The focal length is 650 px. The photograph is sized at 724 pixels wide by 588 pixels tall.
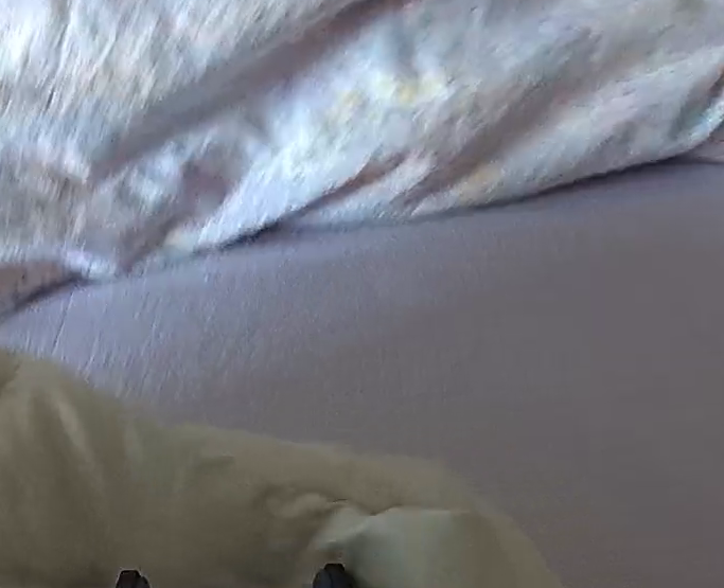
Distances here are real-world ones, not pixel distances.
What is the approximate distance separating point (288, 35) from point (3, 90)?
14.4cm

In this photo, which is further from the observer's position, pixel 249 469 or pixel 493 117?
pixel 493 117

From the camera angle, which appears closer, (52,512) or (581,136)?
(52,512)

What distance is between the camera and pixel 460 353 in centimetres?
25.6

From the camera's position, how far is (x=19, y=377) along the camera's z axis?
4.81 inches

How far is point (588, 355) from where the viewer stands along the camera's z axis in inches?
9.66

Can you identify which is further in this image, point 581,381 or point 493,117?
point 493,117

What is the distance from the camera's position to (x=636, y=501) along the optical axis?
7.54 inches

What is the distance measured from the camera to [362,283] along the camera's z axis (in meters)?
0.302

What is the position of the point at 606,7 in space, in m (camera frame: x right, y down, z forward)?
(0.137, -0.158, 0.315)

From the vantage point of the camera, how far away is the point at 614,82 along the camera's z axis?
12.65 inches

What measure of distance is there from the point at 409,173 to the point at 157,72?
12.8cm

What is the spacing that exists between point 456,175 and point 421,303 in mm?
78

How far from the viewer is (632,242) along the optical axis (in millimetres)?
302

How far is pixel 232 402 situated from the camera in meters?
0.251

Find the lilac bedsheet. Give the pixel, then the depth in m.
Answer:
(711, 478), 0.193 m

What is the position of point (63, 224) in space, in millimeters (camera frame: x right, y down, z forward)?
(-151, -41, 314)

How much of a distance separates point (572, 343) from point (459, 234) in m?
0.092
